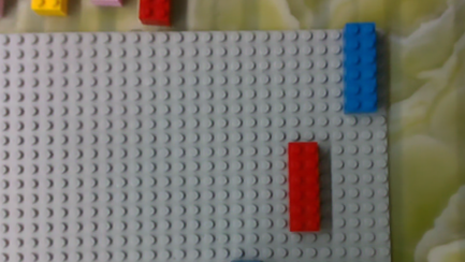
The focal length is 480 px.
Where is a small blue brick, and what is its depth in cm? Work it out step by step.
Pixel: (361, 31)
Opposite edges: (360, 24), (360, 112)
Span in pixels = 112 − 24 = 88 px
Physical span ≈ 4.7 cm
Distance = focal length × physical span ÷ span in pixels = 480 × 4.7 ÷ 88 = 25.6 cm
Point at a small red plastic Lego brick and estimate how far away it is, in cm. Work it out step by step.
Pixel: (303, 150)
Opposite edges: (303, 143), (305, 231)
Span in pixels = √((305 − 303)² + (231 − 143)²) = 88 px
Physical span ≈ 4.6 cm
Distance = focal length × physical span ÷ span in pixels = 480 × 4.6 ÷ 88 = 25.1 cm
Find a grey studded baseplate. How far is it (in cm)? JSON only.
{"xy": [98, 144], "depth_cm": 26.6}
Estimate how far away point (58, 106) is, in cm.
26.6
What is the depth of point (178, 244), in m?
0.263
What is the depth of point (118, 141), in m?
0.265
